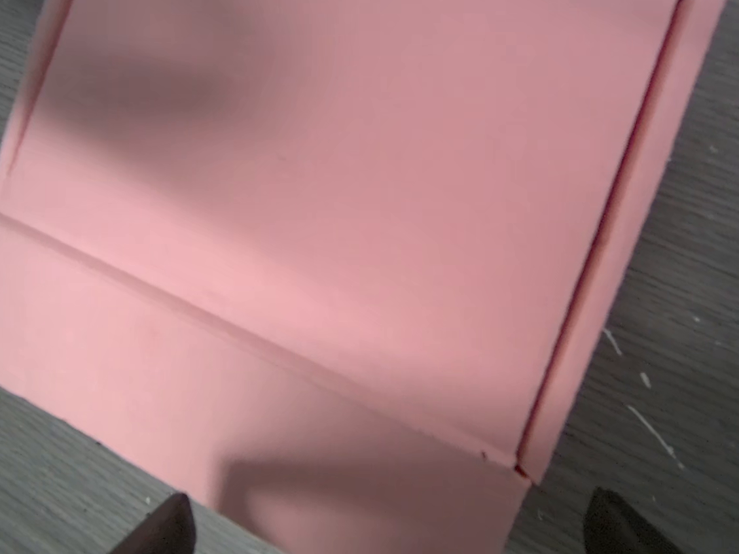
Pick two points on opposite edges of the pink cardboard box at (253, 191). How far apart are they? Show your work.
True size ≈ 14.4 cm
Edges: (15, 106), (604, 317)
Size in the image = sqrt((604 - 15)^2 + (317 - 106)^2) = 626 px
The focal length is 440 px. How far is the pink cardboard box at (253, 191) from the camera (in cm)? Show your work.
Distance from the camera = focal length * true size / size in the image = 440 * 14.4 / 626 = 10.1 cm
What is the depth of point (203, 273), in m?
0.097
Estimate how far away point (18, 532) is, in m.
0.166
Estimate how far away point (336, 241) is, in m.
0.093
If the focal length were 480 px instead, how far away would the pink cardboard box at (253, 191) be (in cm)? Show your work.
Distance from the camera = focal length * true size / size in the image = 480 * 14.4 / 626 = 11.0 cm
